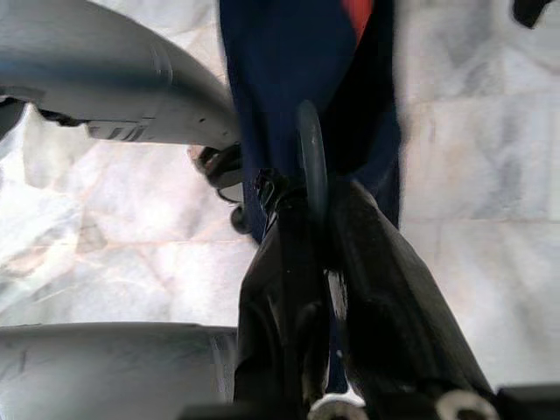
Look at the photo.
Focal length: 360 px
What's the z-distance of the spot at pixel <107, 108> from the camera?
27.0 cm or so.
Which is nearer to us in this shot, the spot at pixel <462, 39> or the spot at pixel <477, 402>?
The spot at pixel <477, 402> is closer to the camera.
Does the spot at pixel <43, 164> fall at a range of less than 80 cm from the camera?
no
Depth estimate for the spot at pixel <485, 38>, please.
Roughly 82.9 cm.
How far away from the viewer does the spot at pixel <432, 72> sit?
About 83.6 cm.
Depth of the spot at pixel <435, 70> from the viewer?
Maybe 83.6 cm.
